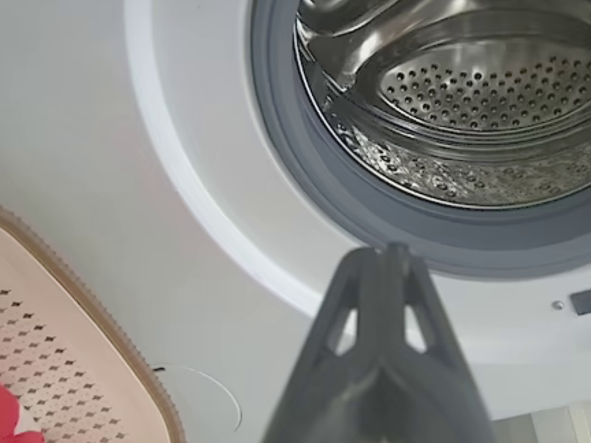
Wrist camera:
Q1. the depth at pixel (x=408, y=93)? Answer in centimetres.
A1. 50.7 cm or so.

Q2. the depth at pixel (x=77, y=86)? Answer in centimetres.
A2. 50.5 cm or so.

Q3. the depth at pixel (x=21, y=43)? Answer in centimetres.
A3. 49.6 cm or so.

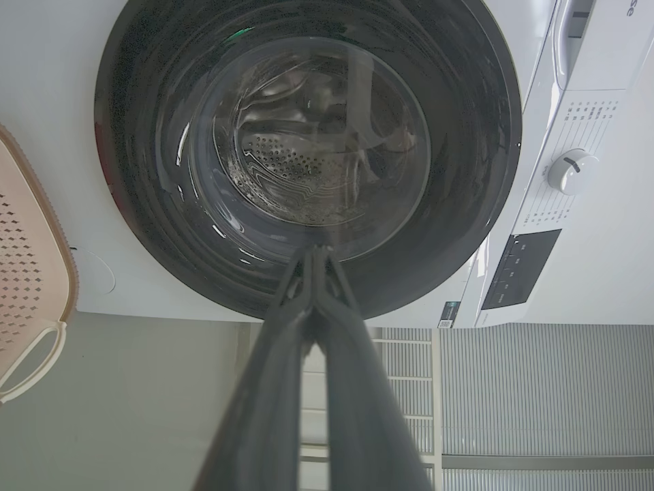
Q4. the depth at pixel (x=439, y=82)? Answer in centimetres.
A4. 35.4 cm or so.

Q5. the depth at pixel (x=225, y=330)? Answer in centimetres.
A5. 156.2 cm or so.

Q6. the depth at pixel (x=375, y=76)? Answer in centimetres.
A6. 38.9 cm or so.

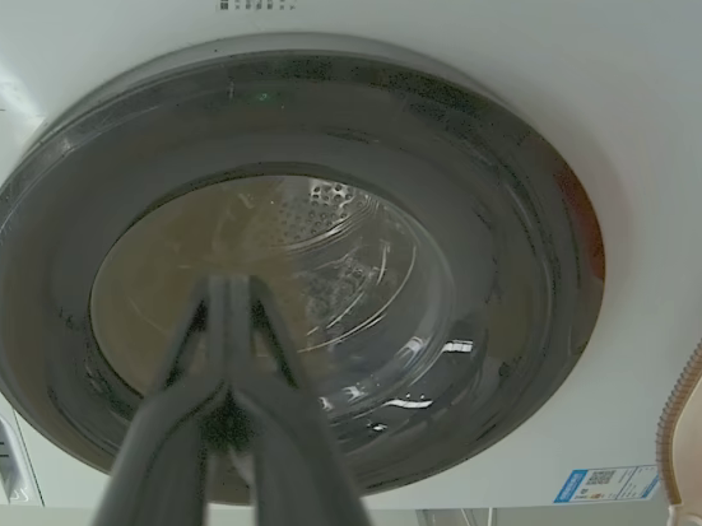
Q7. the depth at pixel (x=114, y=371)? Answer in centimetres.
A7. 54.5 cm or so.

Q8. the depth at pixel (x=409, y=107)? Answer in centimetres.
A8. 39.0 cm or so.

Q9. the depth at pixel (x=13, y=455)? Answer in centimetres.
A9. 60.9 cm or so.

